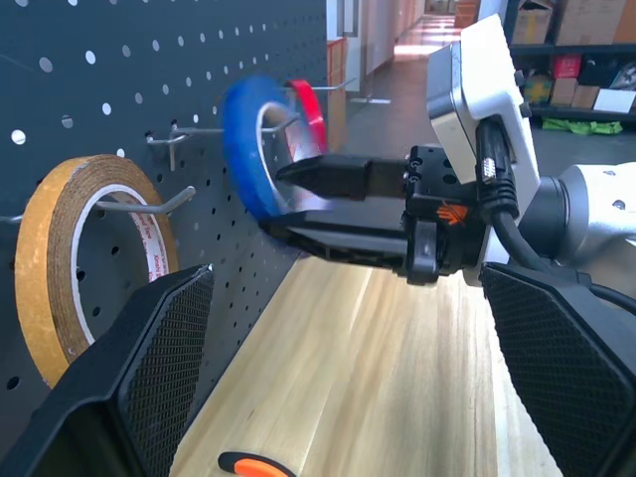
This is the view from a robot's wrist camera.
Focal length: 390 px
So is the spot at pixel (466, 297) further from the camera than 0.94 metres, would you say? No.
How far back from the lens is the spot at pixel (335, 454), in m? 0.288 metres.
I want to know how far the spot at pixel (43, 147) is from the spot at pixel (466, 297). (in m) 0.405 metres.
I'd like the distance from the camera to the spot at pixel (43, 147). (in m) 0.156 metres.
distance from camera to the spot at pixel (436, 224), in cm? 17.3 centimetres.
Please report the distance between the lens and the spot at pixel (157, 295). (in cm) 7.8 centimetres.
